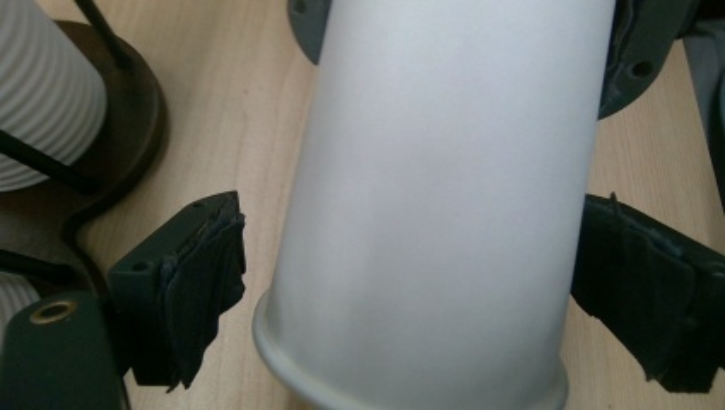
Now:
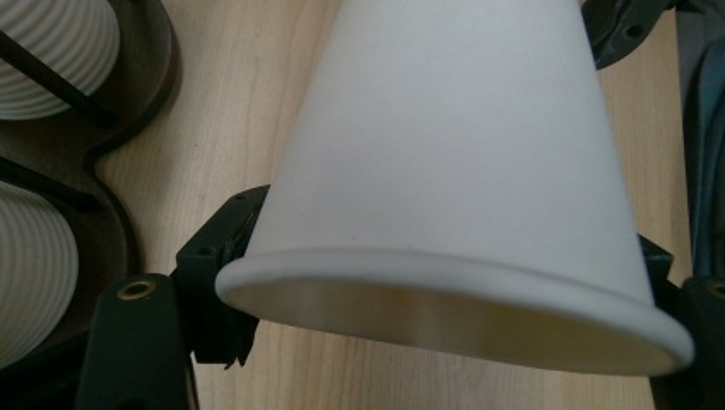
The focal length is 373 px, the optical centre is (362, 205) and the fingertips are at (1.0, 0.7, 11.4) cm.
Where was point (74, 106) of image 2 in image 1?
[52, 177]
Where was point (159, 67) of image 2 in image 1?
[145, 130]
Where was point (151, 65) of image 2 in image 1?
[136, 129]
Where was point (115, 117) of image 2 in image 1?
[97, 183]
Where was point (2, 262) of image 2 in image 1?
out of view
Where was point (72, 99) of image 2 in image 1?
[50, 170]
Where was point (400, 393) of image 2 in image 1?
out of view
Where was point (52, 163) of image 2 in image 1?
[30, 234]
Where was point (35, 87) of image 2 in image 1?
[9, 161]
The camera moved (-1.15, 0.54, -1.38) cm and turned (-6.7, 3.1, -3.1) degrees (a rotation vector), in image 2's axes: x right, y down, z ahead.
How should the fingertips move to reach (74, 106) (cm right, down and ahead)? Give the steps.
In image 1: (52, 177)
Lens distortion: small
With the camera's turn undone = (52, 177) rotated by (6.7, -3.1, 3.1) degrees = (13, 111)
Disparity in x = 13 − 74 = -61 px
Pixels from centre = 13 − 362 = -349 px
Depth = (focal length × move right − pixels from centre × move ahead) / disparity = (373 × (-1.15) − (-349) × (-1.38)) / (-61) = (-428.95 − 481.62) / (-61) = -910.57 / (-61) = 14.9 cm
Right of the camera ≈ -11.7 cm
Down from the camera ≈ -4.0 cm
Offset = (right, down, depth) − fingertips = (-11.7, -4.0, 14.9) − (1.0, 0.7, 11.4) = (-12.7, -4.7, 3.5) cm
Between the fingers? no
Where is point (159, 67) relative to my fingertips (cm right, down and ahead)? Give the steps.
In image 1: (145, 130)
Lens distortion: small
With the camera's turn undone = (145, 130) rotated by (6.7, -3.1, 3.1) degrees = (115, 67)
Disparity in x = 115 − 159 = -44 px
Pixels from centre = 115 − 362 = -247 px
Depth = (focal length × move right − pixels from centre × move ahead) / disparity = (373 × (-1.15) − (-247) × (-1.38)) / (-44) = (-428.95 − 340.86) / (-44) = -769.81 / (-44) = 17.5 cm
Right of the camera = (x − centre x) × depth / focal length = (159 − 362) × 17.5 / 373 = -9.5 cm
Down from the camera = (y − centre y) × depth / focal length = (67 − 205) × 17.5 / 373 = -6.5 cm
Offset = (right, down, depth) − fingertips = (-9.5, -6.5, 17.5) − (1.0, 0.7, 11.4) = (-10.5, -7.2, 6.1) cm
Between the fingers? no
